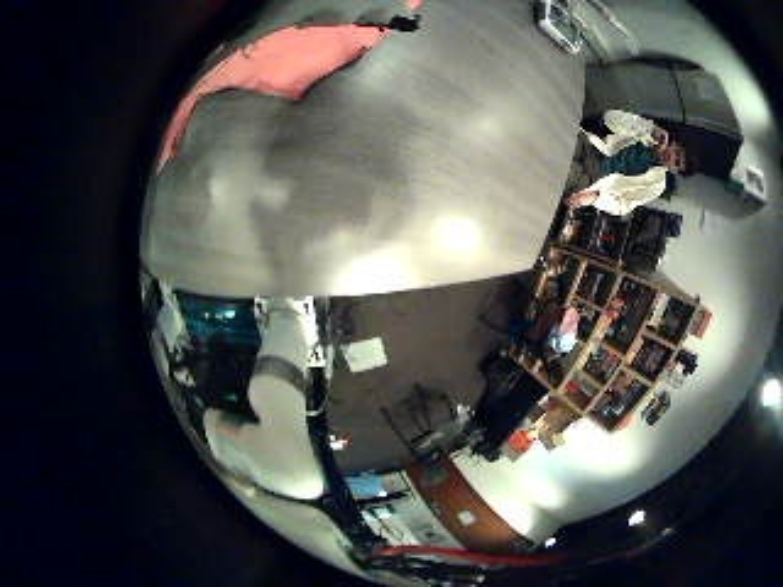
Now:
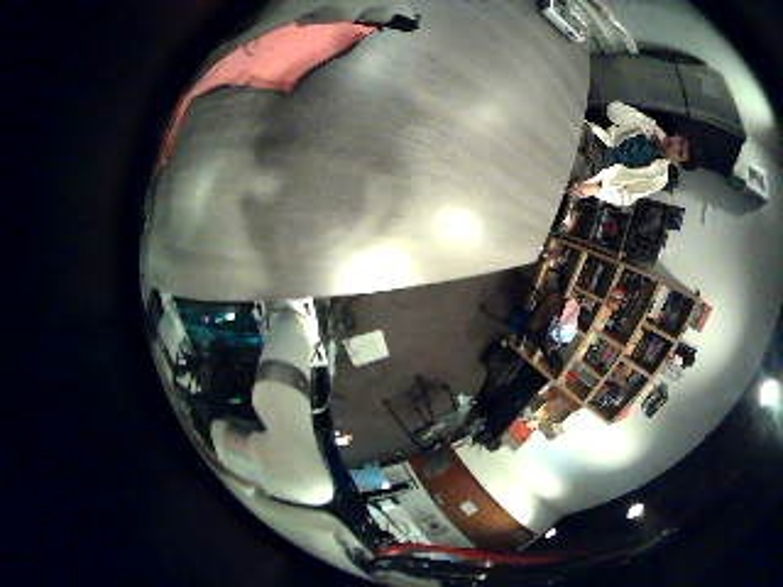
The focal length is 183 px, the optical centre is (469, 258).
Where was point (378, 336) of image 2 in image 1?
[376, 343]
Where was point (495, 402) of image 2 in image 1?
[494, 412]
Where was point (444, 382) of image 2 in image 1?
[442, 392]
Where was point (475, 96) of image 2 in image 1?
[474, 108]
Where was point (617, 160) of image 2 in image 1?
[615, 168]
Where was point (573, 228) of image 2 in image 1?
[572, 238]
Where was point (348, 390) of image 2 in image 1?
[345, 396]
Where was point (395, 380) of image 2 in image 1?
[393, 388]
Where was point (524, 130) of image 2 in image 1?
[521, 141]
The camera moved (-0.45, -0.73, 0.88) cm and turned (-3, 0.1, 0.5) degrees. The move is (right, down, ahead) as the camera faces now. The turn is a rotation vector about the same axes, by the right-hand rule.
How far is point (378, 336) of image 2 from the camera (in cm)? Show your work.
In image 1: (376, 343)
Lens distortion: too large to triangulate
Depth by eye: about 115.6 cm
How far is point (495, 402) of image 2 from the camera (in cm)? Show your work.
In image 1: (494, 412)
Lens distortion: too large to triangulate
Depth by eye: about 213.7 cm
